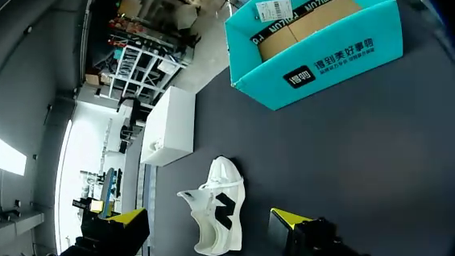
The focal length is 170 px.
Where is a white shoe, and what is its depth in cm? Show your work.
Location: (216, 203)
Endpoints: (191, 215), (244, 198)
Span in the image = √((244 - 191)² + (215 - 198)²) = 56 px
Physical span ≈ 15.2 cm
Depth = focal length × physical span / span in the image = 170 × 15.2 / 56 = 46.1 cm
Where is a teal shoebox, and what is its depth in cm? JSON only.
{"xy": [283, 74], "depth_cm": 28.4}
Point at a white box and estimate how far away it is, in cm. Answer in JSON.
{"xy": [167, 142], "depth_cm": 66.3}
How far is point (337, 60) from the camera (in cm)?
21.5
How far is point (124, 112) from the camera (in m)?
3.476
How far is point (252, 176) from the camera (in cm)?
44.5
